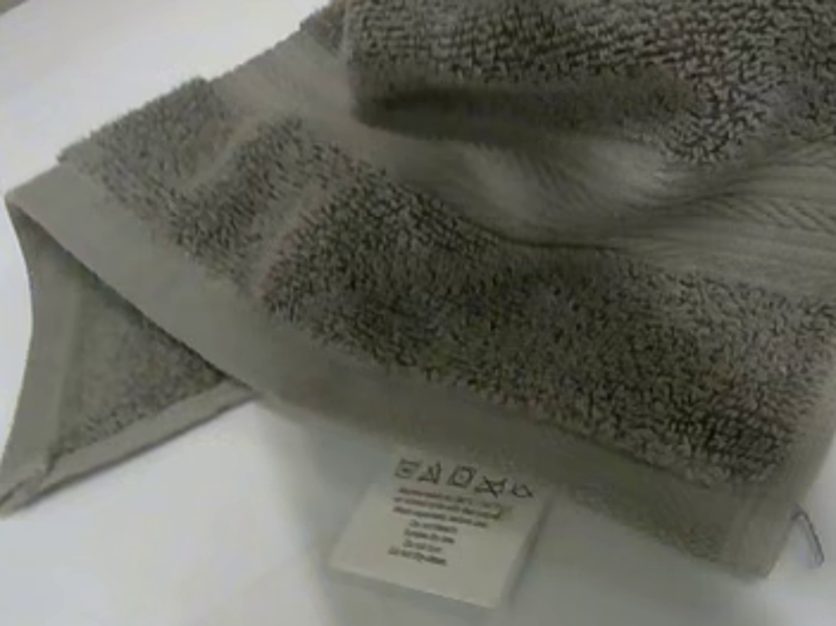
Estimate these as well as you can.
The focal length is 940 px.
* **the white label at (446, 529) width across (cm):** 2.9
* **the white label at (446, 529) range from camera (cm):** 19.8
